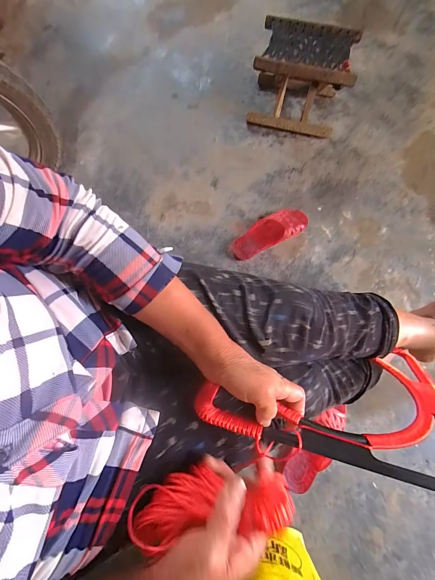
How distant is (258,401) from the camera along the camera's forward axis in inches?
11.41

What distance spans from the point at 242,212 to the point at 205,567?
76.3 cm

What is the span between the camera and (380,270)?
2.544 ft

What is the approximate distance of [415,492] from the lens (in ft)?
1.985

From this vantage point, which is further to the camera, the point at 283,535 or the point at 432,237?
the point at 432,237

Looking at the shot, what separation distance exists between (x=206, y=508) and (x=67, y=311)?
0.240m

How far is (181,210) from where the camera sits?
0.839 m

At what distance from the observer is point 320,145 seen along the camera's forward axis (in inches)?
35.47

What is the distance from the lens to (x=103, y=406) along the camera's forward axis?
0.918 feet

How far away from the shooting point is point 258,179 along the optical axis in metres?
0.870

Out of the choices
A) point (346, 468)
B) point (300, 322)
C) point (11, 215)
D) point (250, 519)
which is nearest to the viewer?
point (11, 215)

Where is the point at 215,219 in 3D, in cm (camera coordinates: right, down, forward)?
(-0.7, -20.8, 82.6)

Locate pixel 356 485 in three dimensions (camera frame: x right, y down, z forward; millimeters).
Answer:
(303, 426, 608)

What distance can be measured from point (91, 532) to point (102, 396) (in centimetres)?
13.2

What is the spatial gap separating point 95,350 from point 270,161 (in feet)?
2.683

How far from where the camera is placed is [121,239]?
0.285 meters

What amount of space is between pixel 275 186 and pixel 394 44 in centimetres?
76.3

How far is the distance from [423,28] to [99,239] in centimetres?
151.0

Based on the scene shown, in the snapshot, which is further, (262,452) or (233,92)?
(233,92)

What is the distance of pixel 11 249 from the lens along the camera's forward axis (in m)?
0.240

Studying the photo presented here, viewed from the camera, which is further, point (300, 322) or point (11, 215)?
point (300, 322)

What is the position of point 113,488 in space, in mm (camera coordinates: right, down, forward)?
(-105, 201, 283)

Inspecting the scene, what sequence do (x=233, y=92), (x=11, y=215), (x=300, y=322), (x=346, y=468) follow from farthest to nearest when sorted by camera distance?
(x=233, y=92) > (x=346, y=468) > (x=300, y=322) > (x=11, y=215)
